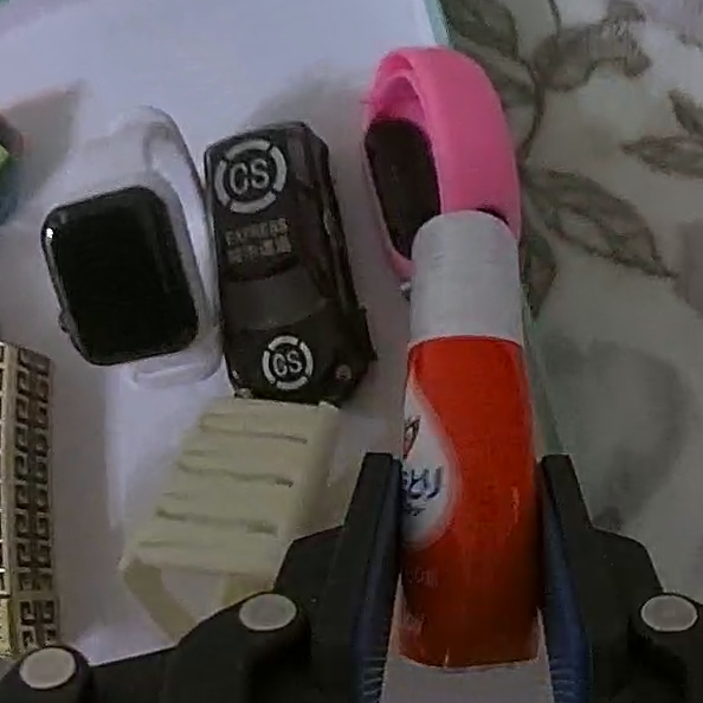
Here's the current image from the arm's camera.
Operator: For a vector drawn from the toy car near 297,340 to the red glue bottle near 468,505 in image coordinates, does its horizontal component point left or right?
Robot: right
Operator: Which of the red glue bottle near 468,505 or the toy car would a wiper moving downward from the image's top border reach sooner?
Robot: the toy car
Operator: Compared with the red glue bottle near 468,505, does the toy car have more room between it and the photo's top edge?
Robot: no
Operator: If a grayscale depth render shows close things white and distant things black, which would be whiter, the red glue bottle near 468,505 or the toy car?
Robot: the red glue bottle
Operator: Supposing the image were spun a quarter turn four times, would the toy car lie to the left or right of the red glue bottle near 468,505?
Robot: left
